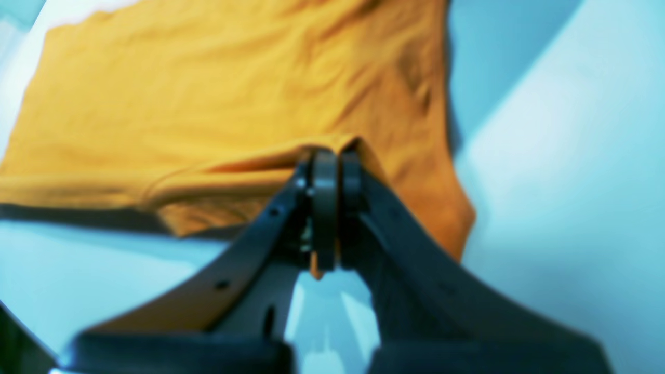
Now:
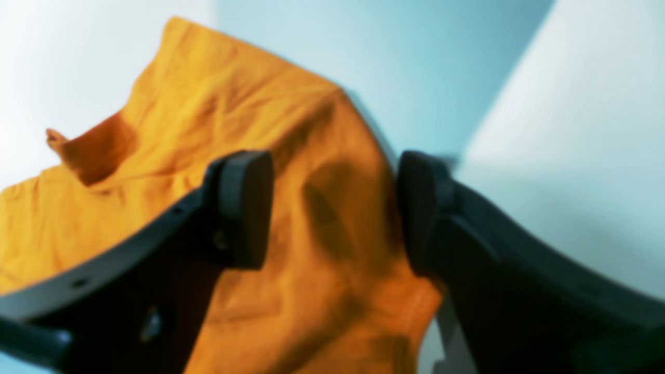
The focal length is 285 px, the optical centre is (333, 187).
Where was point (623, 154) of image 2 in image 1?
[643, 47]
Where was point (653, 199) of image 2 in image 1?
[662, 71]
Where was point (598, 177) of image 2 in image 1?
[627, 60]
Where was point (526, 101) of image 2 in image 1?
[584, 19]
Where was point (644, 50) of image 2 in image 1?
out of view
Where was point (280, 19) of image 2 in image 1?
out of view
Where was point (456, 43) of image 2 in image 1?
out of view
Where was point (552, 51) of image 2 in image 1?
out of view
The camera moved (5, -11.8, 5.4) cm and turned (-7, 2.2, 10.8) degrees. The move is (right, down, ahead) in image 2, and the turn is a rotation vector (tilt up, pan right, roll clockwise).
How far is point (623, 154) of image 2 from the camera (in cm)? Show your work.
Match in image 1: (643, 47)
Lens distortion: too large to triangulate
Depth by eye: about 9.7 cm
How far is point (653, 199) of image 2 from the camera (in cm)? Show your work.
Match in image 1: (662, 71)
Lens distortion: too large to triangulate
Depth by eye: about 9.4 cm
